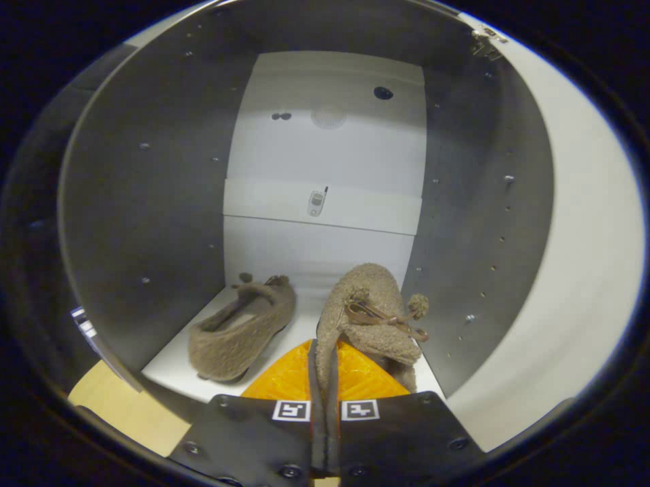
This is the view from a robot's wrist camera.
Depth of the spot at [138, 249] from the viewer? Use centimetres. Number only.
16.7
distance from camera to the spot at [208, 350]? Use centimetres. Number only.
15.6
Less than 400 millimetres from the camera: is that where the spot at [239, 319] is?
yes
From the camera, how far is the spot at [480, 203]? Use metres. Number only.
0.193
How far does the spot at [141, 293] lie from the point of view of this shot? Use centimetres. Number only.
17.0
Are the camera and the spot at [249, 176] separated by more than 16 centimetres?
yes
